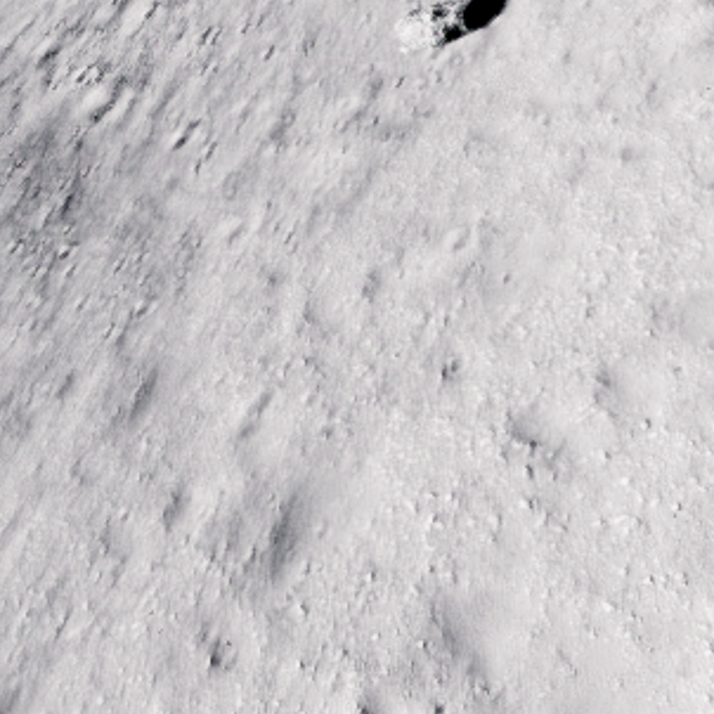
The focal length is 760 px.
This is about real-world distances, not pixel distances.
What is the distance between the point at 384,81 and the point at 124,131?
7134mm

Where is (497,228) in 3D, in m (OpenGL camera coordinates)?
(2.09, 1.94, -10.91)

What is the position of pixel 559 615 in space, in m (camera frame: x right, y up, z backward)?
(1.91, -2.35, -7.46)

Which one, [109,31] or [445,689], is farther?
[109,31]

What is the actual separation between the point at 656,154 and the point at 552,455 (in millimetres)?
4761

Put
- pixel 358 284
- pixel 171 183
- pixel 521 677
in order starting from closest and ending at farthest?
pixel 521 677
pixel 358 284
pixel 171 183

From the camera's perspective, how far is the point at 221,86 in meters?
17.3

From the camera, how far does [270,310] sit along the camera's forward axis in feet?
40.2

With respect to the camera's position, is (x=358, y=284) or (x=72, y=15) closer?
(x=358, y=284)

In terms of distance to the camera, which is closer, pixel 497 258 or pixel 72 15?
pixel 497 258

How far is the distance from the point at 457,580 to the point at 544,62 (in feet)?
29.3

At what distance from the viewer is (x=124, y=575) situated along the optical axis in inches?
415

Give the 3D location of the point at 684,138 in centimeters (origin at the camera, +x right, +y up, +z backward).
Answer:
(462, 310, -1010)

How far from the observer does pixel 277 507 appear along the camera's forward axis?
32.6ft

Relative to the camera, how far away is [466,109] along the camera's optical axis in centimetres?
1289

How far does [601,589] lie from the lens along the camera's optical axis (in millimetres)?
7382

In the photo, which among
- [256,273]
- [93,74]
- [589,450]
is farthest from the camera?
[93,74]

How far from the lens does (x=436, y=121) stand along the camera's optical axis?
1310cm

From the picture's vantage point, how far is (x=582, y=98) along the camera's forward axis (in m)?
11.7

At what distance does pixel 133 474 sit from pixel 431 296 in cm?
506

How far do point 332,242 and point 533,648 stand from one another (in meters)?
7.14

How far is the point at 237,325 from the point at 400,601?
5641mm

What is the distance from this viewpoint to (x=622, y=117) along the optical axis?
10984mm
